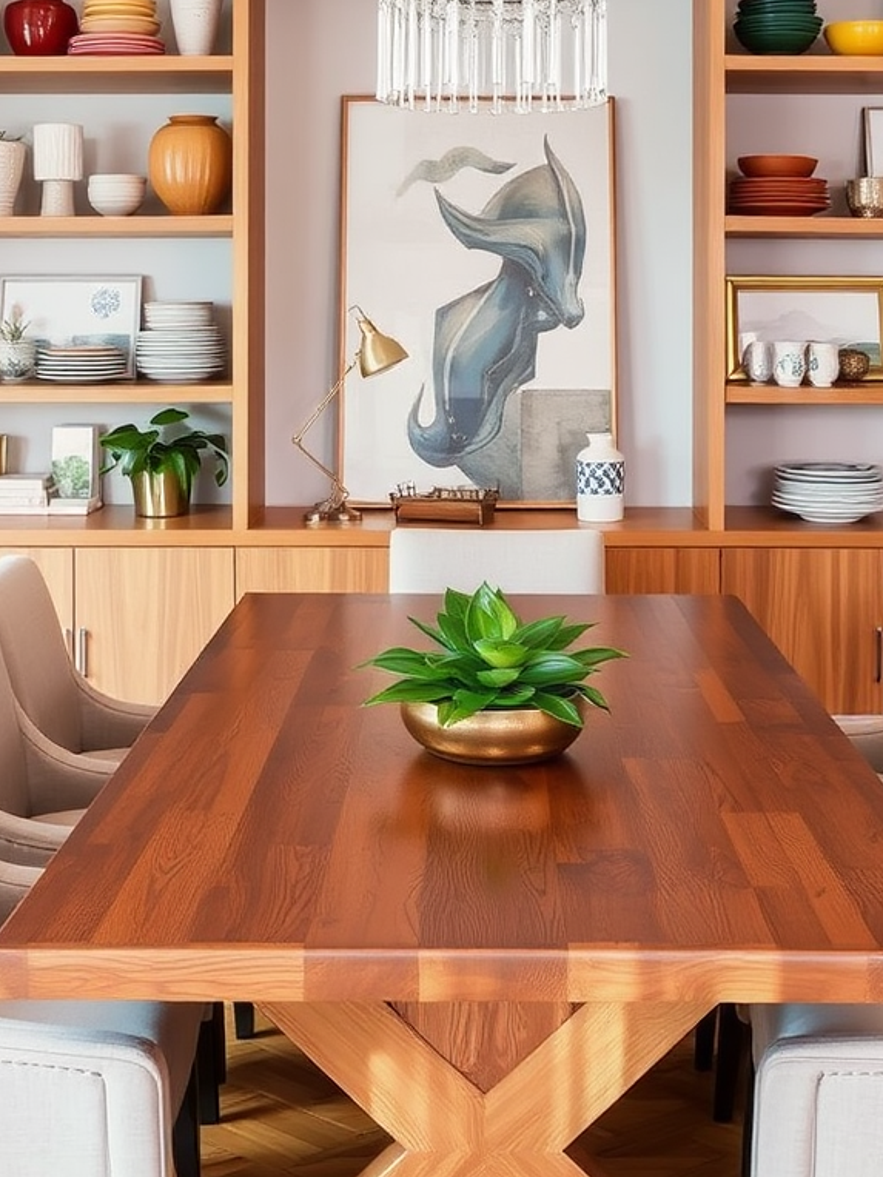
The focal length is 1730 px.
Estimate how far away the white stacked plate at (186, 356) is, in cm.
440.6
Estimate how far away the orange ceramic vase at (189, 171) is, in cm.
434.4
